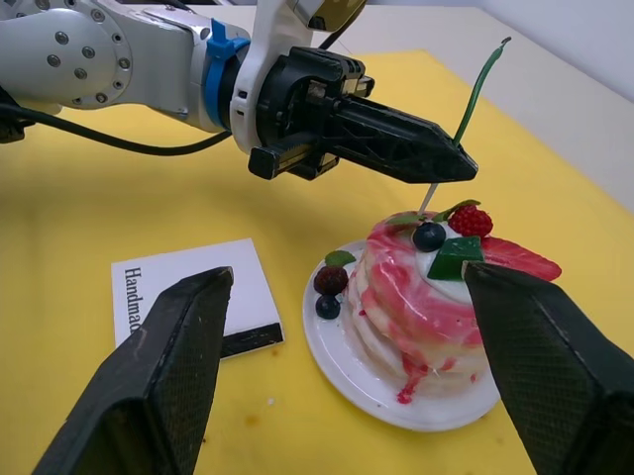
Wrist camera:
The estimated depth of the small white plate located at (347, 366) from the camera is 20 cm.
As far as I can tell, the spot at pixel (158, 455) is 6 cm from the camera.
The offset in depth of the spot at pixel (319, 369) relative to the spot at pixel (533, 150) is -20 cm.
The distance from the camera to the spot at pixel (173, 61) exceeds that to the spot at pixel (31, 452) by 4 cm.
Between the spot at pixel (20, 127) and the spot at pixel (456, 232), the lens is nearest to the spot at pixel (456, 232).
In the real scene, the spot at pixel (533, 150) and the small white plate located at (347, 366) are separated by 33 cm, point to point.
